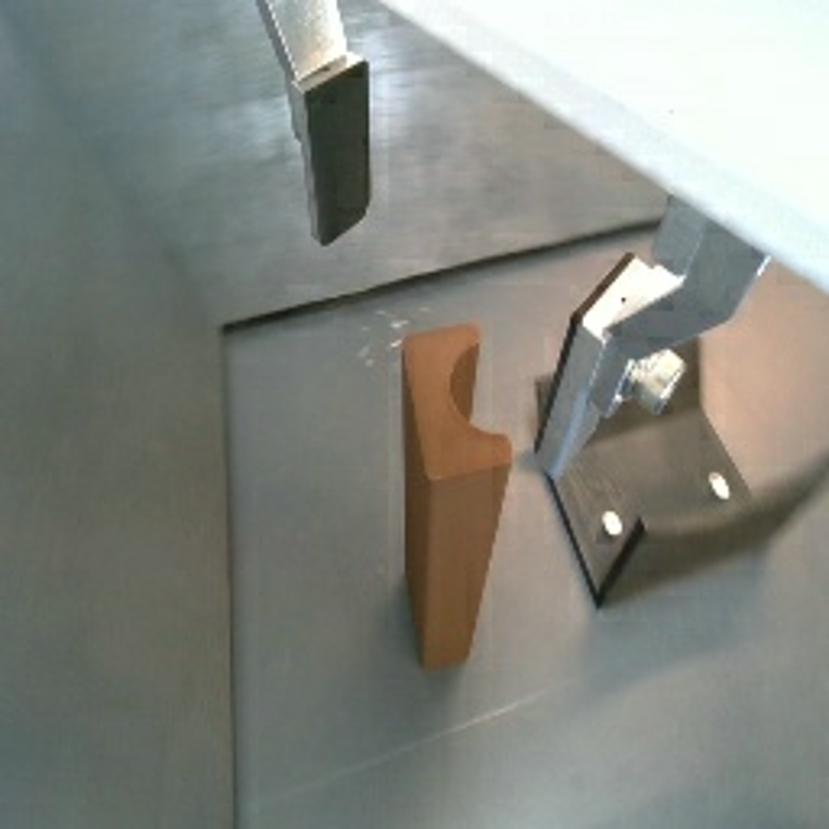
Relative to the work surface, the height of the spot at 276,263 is 28 mm.
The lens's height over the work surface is 286 mm.
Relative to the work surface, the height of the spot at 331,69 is 227 mm.
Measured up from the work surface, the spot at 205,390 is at 18 mm.
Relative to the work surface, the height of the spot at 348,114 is 218 mm.
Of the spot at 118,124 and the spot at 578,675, the spot at 118,124 is higher.
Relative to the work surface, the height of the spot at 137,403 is 53 mm.
